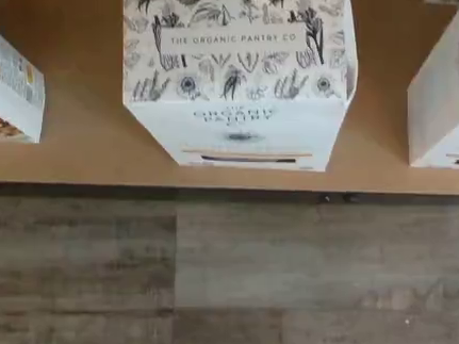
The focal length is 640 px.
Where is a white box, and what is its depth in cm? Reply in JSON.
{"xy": [240, 78], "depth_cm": 33.6}
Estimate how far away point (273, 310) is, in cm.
57.1
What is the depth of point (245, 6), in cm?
33.6
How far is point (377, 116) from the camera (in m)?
0.515
